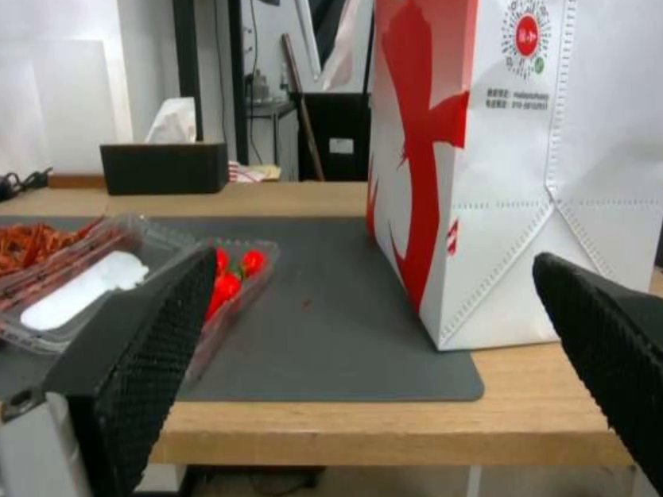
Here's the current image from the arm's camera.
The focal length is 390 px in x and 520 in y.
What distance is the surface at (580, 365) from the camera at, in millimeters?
100 millimeters
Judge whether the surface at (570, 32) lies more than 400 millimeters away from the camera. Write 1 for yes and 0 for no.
0
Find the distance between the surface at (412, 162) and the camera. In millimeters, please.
356 millimeters
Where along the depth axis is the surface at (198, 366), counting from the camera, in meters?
0.314 meters
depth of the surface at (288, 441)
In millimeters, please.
262 millimeters
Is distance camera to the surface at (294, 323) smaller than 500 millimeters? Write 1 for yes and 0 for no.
1
